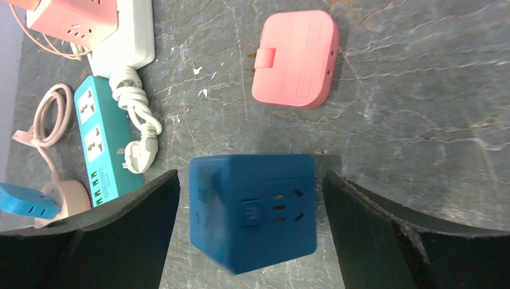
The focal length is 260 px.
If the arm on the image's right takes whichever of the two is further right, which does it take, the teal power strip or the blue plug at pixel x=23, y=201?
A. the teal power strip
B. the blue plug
A.
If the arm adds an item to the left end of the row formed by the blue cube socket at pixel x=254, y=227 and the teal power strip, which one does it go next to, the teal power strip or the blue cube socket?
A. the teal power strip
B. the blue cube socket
A.
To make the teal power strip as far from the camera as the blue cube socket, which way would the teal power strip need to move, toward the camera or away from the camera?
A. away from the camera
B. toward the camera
B.
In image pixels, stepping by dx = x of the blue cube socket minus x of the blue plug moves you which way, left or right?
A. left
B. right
B.
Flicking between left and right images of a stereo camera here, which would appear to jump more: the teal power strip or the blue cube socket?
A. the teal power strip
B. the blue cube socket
B.
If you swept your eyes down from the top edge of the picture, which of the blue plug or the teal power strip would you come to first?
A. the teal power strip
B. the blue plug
A.
